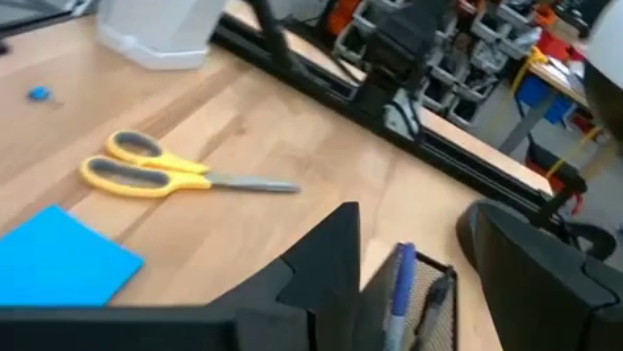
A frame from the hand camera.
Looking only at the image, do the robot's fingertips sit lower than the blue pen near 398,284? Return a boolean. false
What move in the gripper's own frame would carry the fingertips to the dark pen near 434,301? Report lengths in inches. 1.2 inches to the right, 5.8 inches down, 5.6 inches forward
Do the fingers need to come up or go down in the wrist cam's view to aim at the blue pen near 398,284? down
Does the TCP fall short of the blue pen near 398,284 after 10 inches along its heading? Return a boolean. false
